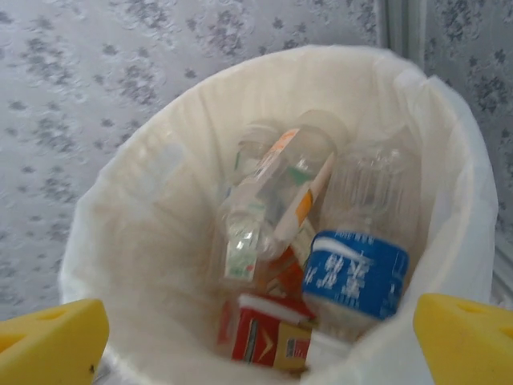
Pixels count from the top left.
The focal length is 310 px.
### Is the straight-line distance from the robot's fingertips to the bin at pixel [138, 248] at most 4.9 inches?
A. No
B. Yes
A.

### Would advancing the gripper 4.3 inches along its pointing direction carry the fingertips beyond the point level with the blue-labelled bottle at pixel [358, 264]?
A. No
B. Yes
B.

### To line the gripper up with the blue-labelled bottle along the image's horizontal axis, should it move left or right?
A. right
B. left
A.

